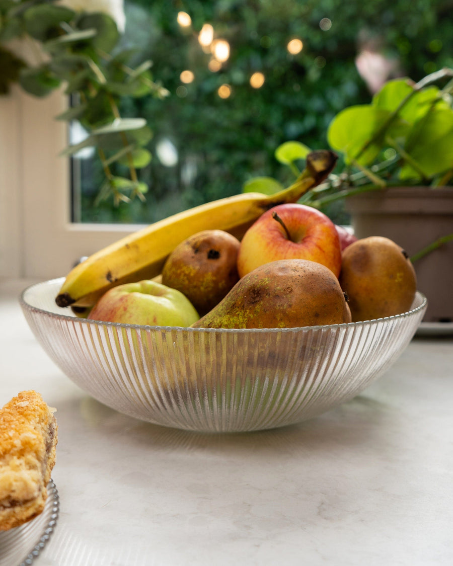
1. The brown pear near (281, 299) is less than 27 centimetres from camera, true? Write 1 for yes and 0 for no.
0
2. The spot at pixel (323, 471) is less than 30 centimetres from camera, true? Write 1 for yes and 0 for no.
0
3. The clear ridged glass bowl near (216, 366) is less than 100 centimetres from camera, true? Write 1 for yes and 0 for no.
1
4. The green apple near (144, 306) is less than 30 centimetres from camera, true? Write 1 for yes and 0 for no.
0
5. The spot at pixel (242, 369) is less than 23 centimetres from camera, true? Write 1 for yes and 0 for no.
0
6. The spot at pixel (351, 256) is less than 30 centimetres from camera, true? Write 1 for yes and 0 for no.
0
